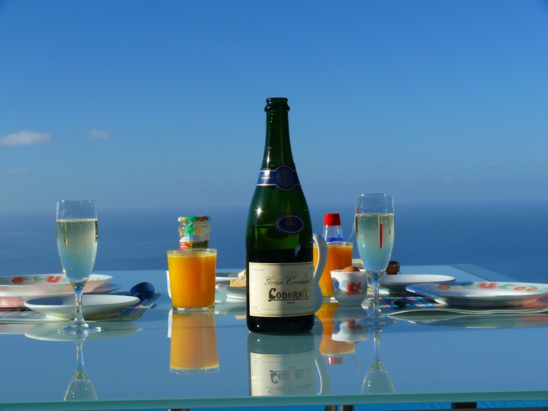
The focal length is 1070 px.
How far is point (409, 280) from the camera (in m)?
1.910
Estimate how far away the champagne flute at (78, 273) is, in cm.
145.5
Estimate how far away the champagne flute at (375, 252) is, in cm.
149.4
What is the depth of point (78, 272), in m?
1.426
